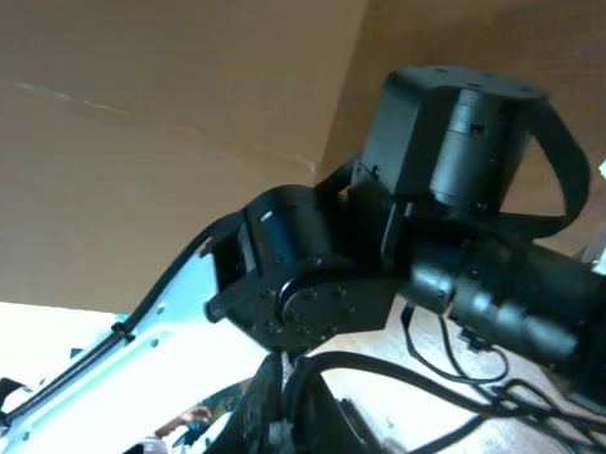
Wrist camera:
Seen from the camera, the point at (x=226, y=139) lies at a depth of 32.7 in.
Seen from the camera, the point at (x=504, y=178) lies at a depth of 7.2 in.
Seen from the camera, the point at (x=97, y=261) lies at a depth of 32.9 in.
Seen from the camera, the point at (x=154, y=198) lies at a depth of 32.7 in.
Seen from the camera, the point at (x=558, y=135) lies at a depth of 7.1 in.
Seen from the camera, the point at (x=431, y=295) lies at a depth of 8.1 in.
